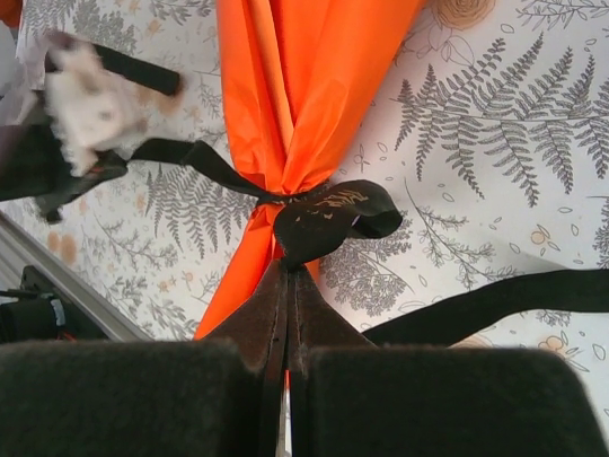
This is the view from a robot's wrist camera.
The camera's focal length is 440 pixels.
front-most of the surface at x=112, y=22, the surface at x=354, y=282 ... The surface at x=354, y=282.
range the surface at x=379, y=62 to the surface at x=112, y=22 ... 15 inches.
depth separation the surface at x=282, y=349 to the surface at x=373, y=44 ... 7 inches.
the surface at x=143, y=91 distance to camera ... 18 inches.
the surface at x=379, y=62 depth from viewpoint ... 10 inches.
straight-line distance the surface at x=373, y=44 to the surface at x=143, y=91 ... 12 inches.
the surface at x=0, y=292 z distance from camera ... 21 inches.
